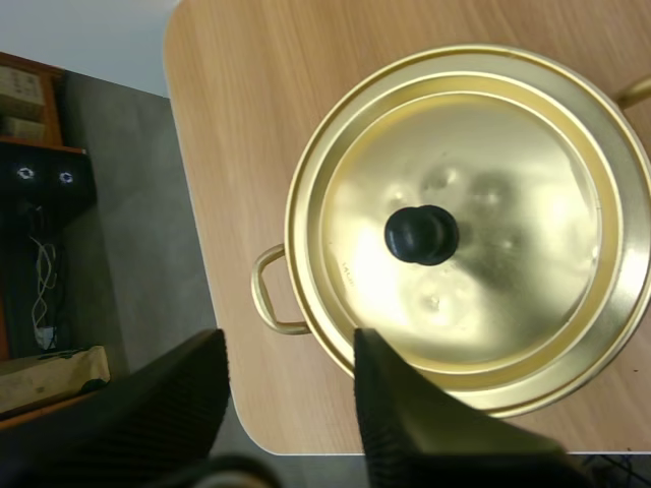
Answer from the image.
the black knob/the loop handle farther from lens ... the loop handle
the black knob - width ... 3.4 centimeters
